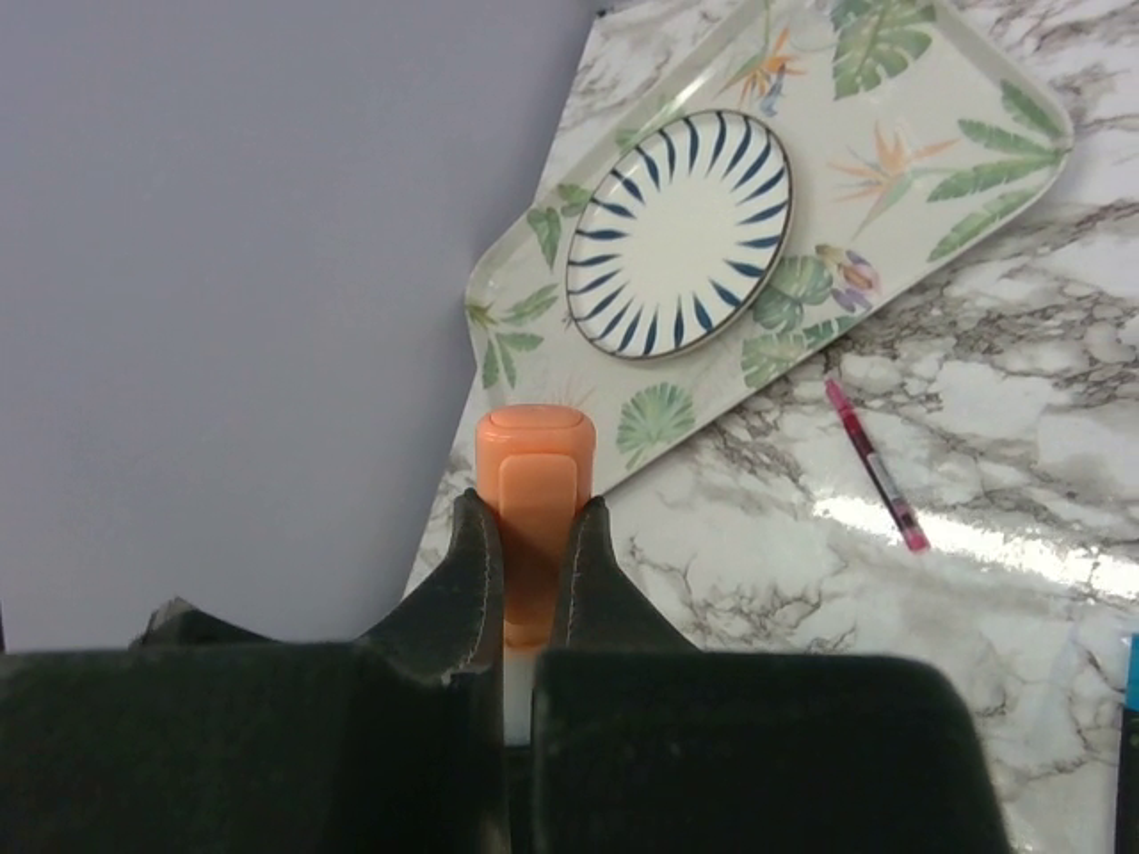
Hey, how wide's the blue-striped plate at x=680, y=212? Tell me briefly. 7.9 inches or so.
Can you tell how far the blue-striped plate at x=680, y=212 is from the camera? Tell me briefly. 21.3 inches.
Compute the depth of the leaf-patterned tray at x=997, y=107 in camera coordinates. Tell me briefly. Looks like 16.1 inches.
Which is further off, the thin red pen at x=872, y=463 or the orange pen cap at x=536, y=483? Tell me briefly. It would be the thin red pen.
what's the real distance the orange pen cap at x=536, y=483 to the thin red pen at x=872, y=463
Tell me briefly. Around 12.7 inches.
